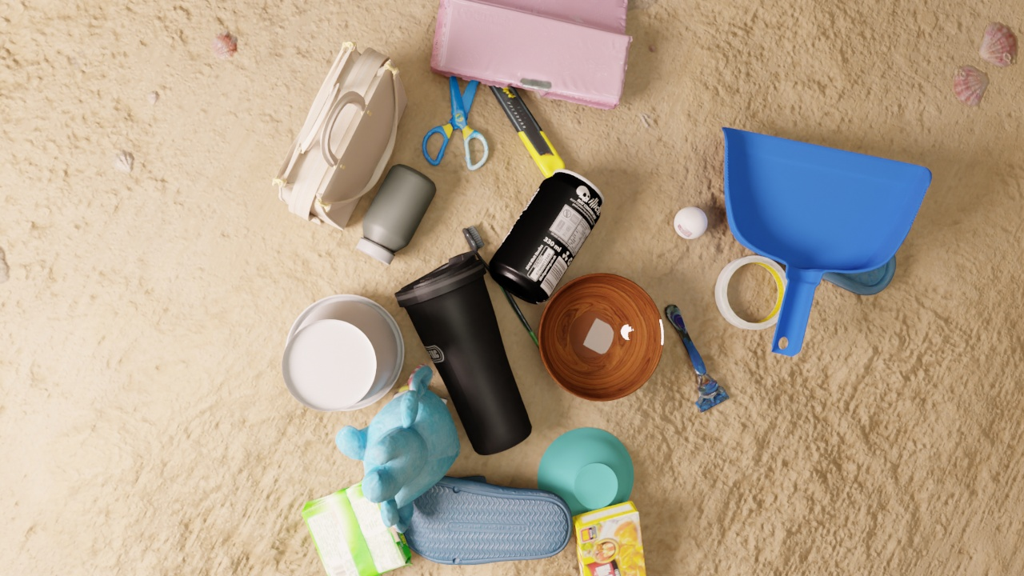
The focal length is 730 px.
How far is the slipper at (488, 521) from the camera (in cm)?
85.3
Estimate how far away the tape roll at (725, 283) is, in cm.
92.8
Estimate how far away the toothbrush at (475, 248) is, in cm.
88.5
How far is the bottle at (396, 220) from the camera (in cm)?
84.4
